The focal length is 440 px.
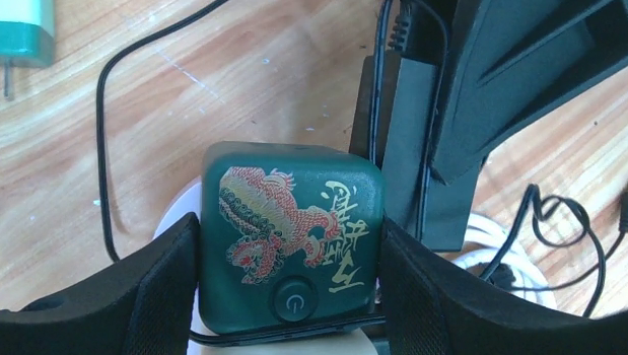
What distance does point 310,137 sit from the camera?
0.731ft

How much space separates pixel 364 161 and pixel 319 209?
2.2 centimetres

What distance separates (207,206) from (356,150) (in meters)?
0.066

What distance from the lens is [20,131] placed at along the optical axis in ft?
0.612

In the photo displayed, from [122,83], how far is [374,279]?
0.143 m

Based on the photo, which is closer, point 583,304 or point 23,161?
point 23,161

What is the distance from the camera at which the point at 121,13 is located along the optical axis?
0.195 metres

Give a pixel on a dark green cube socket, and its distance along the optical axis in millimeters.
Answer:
[290,223], 130 millimeters

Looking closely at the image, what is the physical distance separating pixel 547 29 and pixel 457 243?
0.268ft

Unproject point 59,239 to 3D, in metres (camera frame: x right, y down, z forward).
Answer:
(-0.116, 0.028, 0.194)

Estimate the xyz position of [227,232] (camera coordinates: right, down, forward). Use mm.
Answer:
(-25, 16, 126)

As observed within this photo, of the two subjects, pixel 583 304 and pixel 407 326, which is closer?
pixel 407 326

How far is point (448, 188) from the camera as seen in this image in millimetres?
164

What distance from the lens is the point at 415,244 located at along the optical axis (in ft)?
0.378

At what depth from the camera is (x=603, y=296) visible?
28.0 centimetres

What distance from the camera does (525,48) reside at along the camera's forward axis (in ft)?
0.482

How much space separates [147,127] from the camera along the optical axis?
0.201m

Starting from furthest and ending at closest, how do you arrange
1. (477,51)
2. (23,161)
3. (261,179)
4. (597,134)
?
(597,134), (23,161), (477,51), (261,179)
